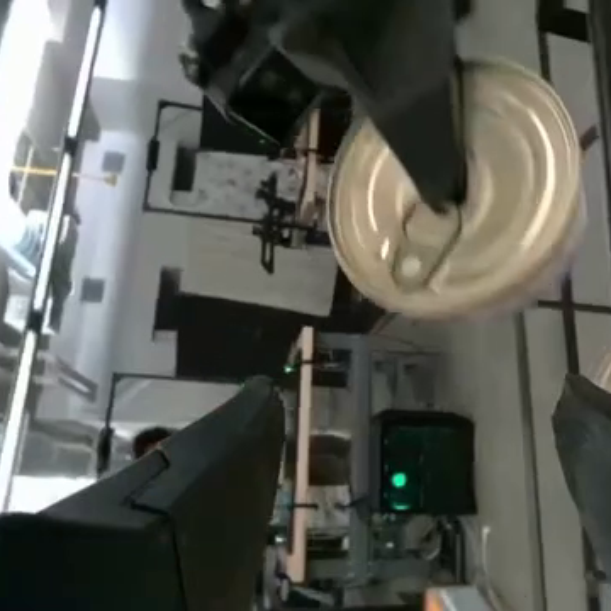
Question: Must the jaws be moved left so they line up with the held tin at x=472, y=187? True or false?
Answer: False

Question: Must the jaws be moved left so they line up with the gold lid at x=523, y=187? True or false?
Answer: False

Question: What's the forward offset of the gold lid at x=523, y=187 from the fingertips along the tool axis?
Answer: 7.8 cm

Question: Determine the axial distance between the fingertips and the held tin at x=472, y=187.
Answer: 8.5 cm

